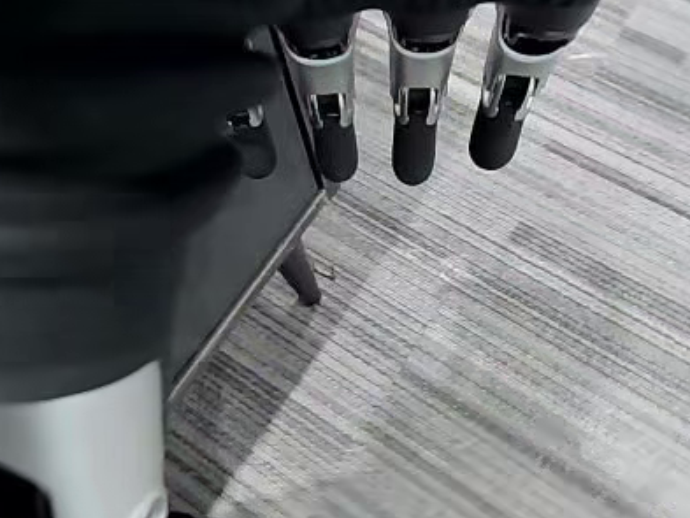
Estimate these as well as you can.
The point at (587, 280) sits 24 in from the camera.
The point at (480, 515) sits 21 in from the camera.
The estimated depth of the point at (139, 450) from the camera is 3 in.
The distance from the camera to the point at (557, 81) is 28 in.
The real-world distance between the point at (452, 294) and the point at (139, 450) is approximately 22 in.
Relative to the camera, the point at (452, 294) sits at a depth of 24 in.
